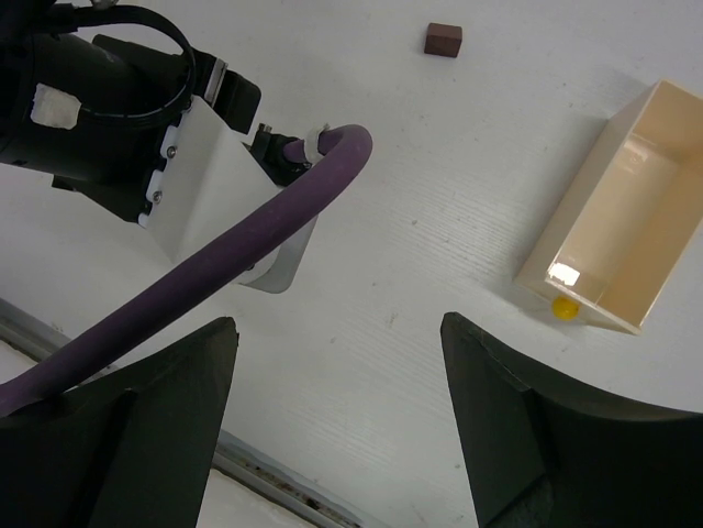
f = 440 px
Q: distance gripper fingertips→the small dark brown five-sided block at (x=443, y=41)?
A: 30.8 centimetres
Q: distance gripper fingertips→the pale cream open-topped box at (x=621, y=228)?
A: 31.6 centimetres
